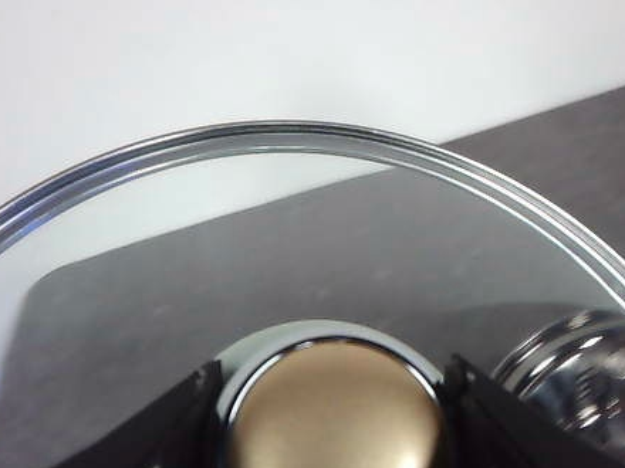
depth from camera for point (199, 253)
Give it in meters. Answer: 0.814 meters
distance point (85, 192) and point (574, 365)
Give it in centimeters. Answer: 34.3 centimeters
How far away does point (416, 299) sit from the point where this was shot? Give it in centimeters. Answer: 65.3 centimeters
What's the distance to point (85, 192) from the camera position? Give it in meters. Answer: 0.154 meters
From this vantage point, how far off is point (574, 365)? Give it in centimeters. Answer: 40.2 centimeters
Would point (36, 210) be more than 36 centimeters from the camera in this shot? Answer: no
